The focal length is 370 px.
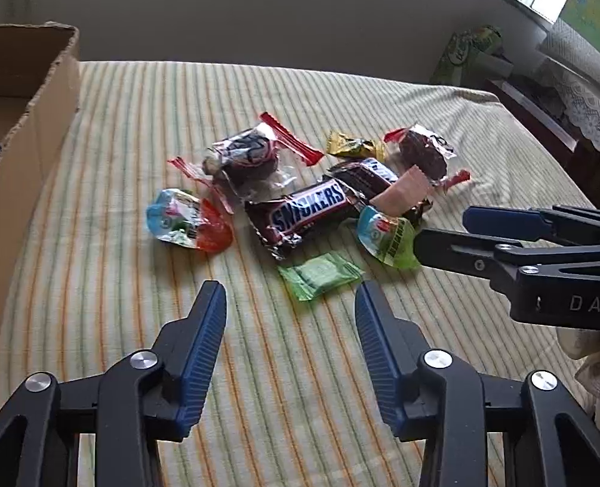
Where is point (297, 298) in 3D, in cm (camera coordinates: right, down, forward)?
(-0.1, 2.9, 19.1)

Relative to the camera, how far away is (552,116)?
0.90 meters

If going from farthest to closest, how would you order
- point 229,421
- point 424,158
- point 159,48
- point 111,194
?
1. point 159,48
2. point 424,158
3. point 111,194
4. point 229,421

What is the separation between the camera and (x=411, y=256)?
22.3 centimetres

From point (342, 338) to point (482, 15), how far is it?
3.518 feet

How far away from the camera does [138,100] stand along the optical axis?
254 millimetres

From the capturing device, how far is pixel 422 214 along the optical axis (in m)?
0.27

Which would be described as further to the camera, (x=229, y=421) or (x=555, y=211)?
(x=555, y=211)

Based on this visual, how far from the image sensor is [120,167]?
21.0 centimetres

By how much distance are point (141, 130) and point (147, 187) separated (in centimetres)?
5.7

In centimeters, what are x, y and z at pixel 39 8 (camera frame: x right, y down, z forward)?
(-51.6, -44.2, 47.1)

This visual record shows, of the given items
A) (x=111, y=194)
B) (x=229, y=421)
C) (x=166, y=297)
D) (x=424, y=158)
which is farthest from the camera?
(x=424, y=158)

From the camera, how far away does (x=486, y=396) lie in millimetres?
70

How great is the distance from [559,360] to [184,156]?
1.017 feet

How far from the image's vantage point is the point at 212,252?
196mm

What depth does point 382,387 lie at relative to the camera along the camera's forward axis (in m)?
0.08

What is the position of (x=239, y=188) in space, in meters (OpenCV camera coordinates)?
(-0.036, -0.032, 0.213)

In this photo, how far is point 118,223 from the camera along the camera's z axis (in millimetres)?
186

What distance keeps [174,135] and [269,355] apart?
0.17 m

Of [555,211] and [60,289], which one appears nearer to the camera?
[60,289]

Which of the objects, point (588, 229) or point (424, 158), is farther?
point (424, 158)

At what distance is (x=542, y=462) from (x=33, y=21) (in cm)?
86.5

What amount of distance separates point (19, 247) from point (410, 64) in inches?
39.89
